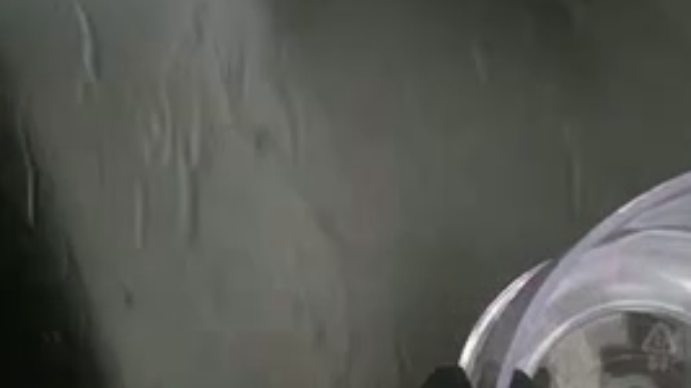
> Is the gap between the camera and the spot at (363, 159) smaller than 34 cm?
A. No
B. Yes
B
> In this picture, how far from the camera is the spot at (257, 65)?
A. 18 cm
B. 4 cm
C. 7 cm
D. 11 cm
A
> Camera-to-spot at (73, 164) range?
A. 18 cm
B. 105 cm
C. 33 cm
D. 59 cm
A
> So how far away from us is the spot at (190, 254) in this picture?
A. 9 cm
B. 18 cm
B
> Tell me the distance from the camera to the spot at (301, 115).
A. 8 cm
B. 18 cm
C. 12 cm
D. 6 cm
B
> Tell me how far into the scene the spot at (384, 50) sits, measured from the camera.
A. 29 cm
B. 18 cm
B
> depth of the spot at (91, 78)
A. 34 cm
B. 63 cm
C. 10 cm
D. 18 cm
D
